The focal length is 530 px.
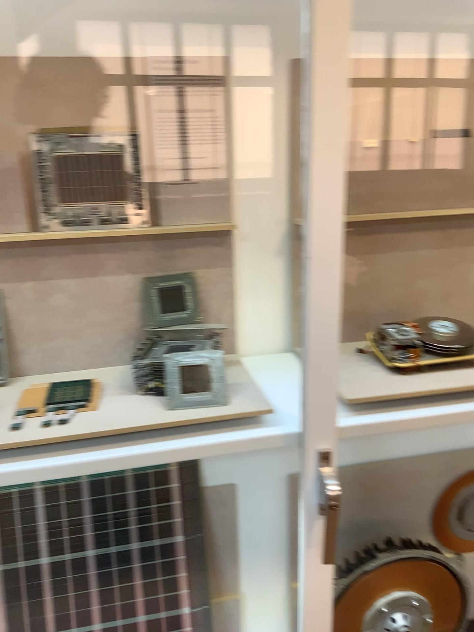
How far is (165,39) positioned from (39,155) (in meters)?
0.33

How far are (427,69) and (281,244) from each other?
478 mm

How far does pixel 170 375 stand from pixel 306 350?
10.4 inches

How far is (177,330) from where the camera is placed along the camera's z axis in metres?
1.07

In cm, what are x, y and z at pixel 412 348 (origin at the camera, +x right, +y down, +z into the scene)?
(35, 8, 104)

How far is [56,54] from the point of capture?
979mm

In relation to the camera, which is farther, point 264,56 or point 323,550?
point 264,56

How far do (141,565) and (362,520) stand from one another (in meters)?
0.60

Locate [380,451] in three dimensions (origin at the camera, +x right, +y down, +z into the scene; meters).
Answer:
(0.38, 0.38, 1.38)

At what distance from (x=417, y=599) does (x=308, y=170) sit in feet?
3.71

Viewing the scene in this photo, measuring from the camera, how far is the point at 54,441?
2.79 feet

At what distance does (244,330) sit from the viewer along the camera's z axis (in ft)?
3.97

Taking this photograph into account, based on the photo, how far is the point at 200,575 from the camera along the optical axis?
128 centimetres

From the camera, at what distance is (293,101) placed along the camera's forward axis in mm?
1059

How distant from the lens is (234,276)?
45.5 inches

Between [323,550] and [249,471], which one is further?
[249,471]

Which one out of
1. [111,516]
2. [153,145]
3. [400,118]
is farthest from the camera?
[111,516]

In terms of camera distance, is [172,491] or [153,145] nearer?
[153,145]

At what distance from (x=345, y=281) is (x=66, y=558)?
0.88 metres

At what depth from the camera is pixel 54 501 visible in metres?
1.18

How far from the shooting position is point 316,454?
2.79ft

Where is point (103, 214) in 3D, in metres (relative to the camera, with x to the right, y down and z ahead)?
(-0.23, -0.16, 0.90)

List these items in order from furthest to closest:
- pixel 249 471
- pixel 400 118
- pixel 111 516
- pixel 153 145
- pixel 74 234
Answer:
pixel 249 471
pixel 111 516
pixel 400 118
pixel 153 145
pixel 74 234
